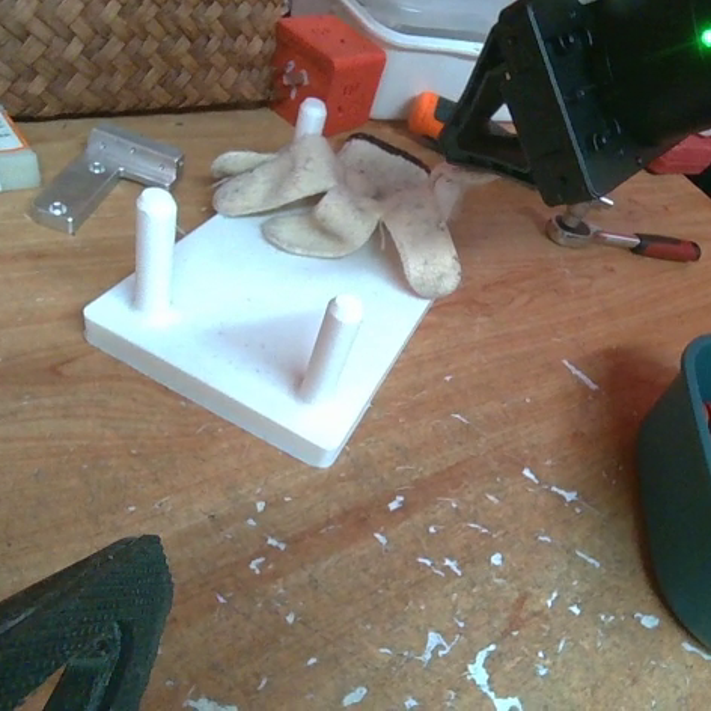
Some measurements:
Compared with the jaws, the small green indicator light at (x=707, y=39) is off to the right.
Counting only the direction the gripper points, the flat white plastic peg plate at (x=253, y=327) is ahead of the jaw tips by seventeen centimetres.
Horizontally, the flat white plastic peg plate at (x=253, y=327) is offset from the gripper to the left.
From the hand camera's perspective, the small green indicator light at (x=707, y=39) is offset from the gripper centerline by eight centimetres up.
